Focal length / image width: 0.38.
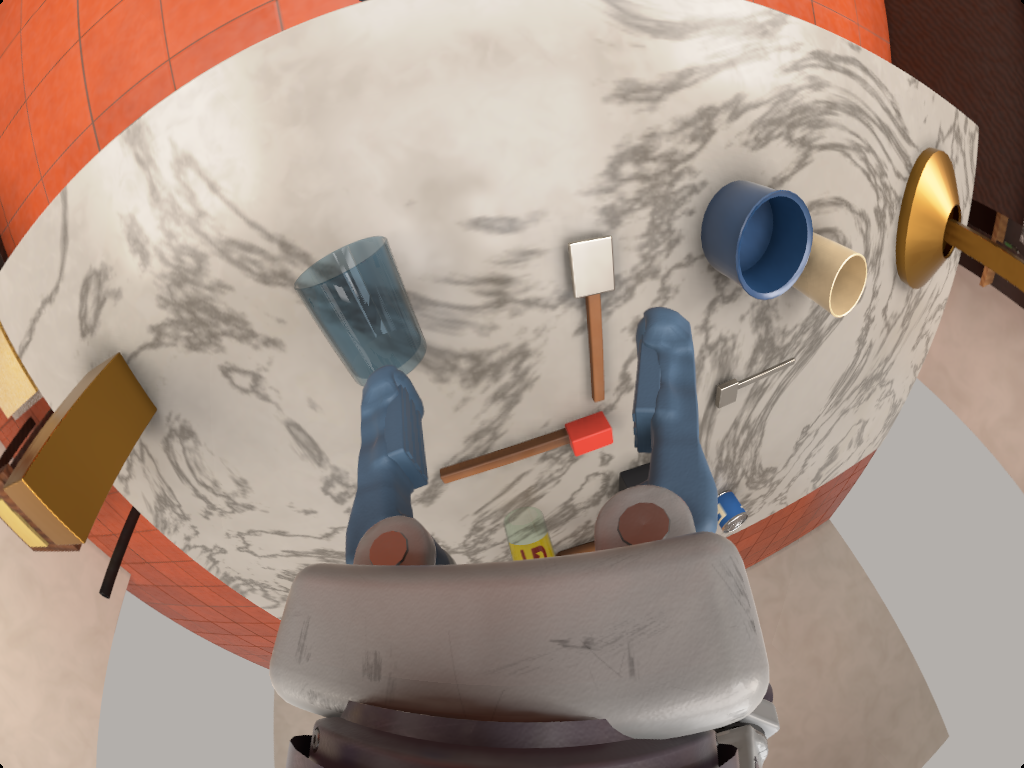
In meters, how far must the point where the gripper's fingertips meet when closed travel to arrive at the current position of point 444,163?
0.20

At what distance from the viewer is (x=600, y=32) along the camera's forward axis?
0.19m

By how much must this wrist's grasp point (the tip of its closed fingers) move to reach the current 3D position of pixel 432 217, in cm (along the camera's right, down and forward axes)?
(-6.2, -11.7, 14.0)

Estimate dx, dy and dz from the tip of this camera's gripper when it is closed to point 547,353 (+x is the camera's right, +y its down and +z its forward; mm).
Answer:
(30, -21, 233)

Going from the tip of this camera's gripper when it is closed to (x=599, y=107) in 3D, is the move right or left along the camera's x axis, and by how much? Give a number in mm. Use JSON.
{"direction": "right", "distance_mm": 63}

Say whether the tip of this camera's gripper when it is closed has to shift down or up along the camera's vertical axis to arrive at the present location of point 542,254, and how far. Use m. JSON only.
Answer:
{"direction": "up", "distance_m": 0.098}

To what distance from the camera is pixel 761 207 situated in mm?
296

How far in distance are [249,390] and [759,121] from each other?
0.55m

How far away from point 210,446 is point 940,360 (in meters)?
4.24

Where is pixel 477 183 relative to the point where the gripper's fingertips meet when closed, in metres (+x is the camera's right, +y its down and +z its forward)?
(-0.028, -0.140, 0.131)

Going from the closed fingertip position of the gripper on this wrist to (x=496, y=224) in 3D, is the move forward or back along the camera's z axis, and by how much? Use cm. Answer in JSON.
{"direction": "forward", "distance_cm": 15.3}

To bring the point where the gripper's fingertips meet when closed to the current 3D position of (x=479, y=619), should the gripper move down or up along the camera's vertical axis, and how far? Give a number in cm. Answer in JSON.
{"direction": "down", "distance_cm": 3.7}

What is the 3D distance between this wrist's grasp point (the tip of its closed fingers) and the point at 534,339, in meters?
0.23

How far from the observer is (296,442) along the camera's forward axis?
359 millimetres

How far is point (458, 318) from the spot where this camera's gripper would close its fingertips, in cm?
20.6

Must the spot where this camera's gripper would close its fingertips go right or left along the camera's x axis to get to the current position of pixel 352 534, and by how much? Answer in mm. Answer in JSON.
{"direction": "left", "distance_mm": 40}

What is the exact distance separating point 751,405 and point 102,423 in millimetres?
771

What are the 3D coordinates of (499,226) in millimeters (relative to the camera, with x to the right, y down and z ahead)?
(-10, -121, 277)

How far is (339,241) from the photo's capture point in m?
0.26

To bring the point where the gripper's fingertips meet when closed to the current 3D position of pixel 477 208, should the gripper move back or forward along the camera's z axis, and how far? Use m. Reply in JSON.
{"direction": "forward", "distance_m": 0.143}
